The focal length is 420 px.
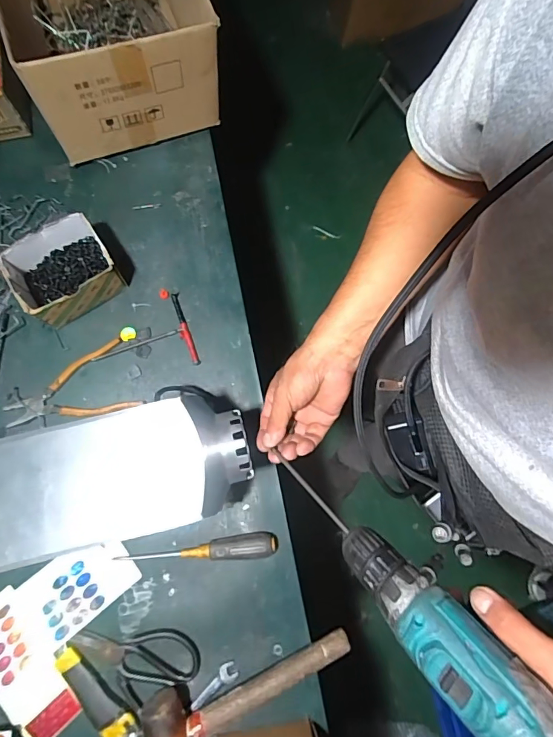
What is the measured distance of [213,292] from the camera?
0.693 meters

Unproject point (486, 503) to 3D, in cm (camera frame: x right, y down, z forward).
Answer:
(18.1, 11.2, 39.3)

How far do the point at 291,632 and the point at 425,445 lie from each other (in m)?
0.365

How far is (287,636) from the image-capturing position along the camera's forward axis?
24.86 inches

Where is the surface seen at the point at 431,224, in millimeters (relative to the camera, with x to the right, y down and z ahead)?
(149, -143, 398)

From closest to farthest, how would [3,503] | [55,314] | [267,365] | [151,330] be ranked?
[3,503] → [55,314] → [151,330] → [267,365]

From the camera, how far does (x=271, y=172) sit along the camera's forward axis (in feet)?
4.914

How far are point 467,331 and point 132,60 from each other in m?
0.588

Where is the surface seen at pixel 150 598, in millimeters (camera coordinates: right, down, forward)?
(-180, 316, 629)

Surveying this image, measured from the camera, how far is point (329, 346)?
0.462 metres

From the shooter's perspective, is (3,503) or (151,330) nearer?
(3,503)

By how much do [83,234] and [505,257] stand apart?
62.3cm

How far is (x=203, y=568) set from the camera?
64.2 centimetres

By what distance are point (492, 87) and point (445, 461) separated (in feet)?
0.965

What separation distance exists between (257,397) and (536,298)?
0.488 meters

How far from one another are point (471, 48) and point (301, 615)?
0.669 metres

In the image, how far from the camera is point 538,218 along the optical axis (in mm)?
216

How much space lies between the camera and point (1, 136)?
0.692m

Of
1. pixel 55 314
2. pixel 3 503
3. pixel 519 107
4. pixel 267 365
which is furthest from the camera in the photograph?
pixel 267 365

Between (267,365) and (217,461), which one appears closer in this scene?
(217,461)

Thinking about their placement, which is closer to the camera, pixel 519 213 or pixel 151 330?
pixel 519 213

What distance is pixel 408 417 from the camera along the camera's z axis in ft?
1.386

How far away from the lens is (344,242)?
1507mm
